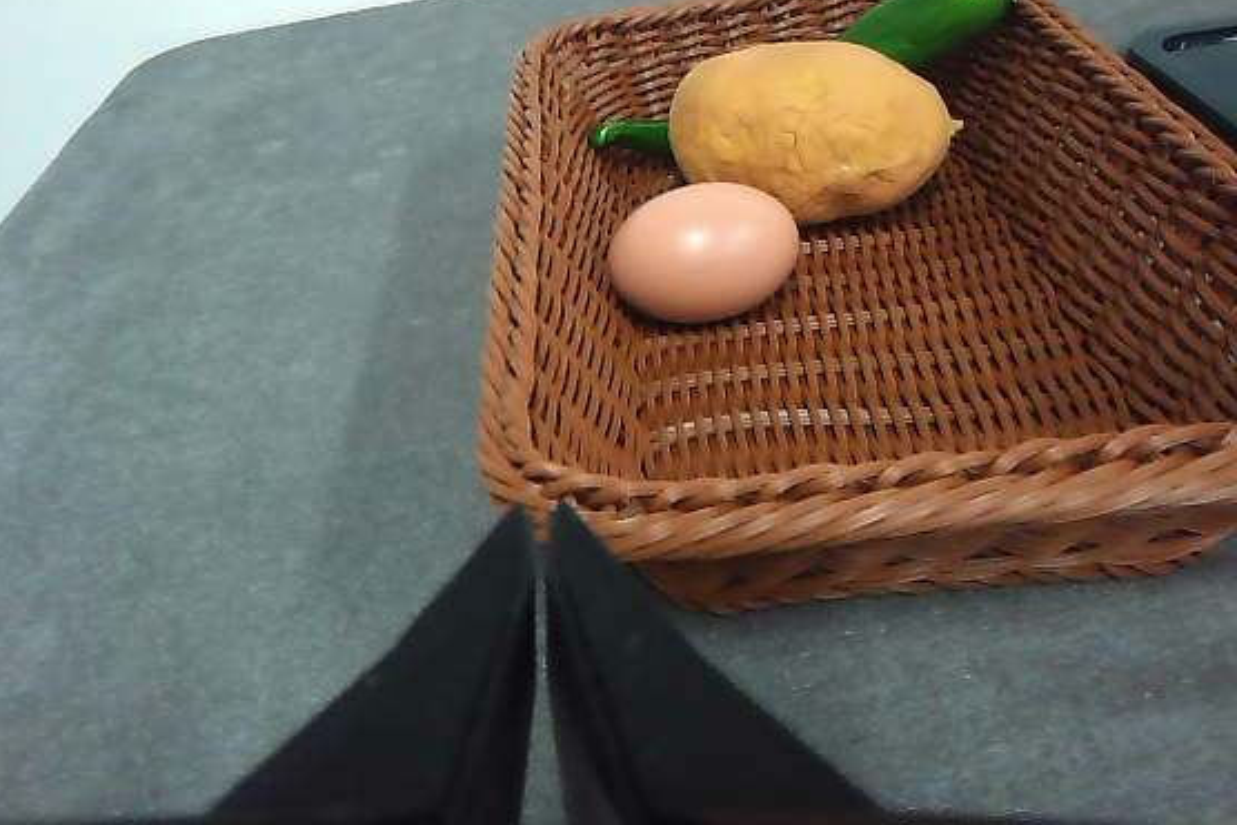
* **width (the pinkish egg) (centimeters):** 5.8
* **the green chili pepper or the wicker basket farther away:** green chili pepper
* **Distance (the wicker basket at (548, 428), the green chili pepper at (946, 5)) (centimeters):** 23.4
